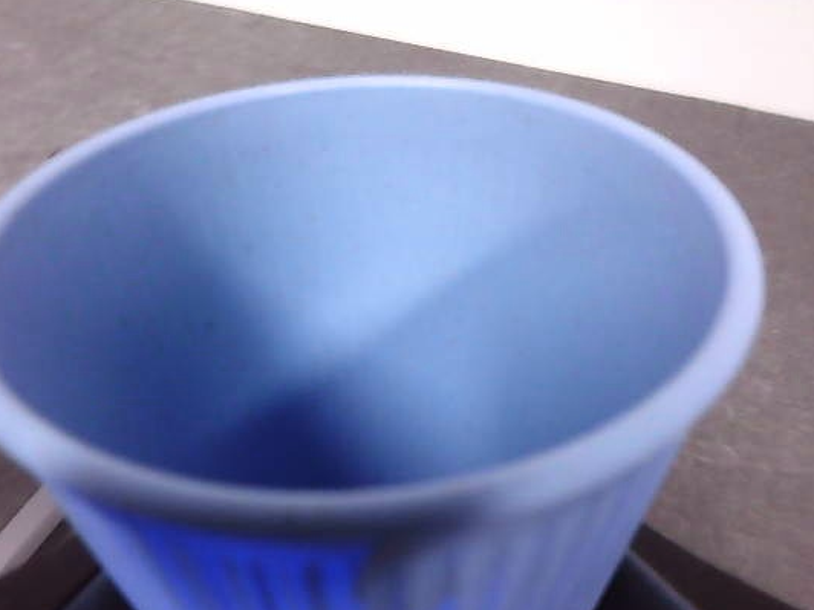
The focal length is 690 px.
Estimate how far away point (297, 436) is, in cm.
13.4
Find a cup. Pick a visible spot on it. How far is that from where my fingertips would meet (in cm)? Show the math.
Where the fingertips would meet: pixel (371, 490), depth ≈ 13.4 cm
Cup: pixel (360, 376), depth ≈ 13.1 cm
Ahead = object depth − fingertip depth = 13.1 − 13.4 = -0.3 cm
Right of the fingertips ≈ -0.2 cm
Down from the fingertips ≈ -2.2 cm
Distance = √(ahead² + right² + down²) = √((-0.3)² + (-0.2)² + (-2.2)²) = 2.2 cm
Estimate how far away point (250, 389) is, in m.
0.12
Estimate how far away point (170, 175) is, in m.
0.10
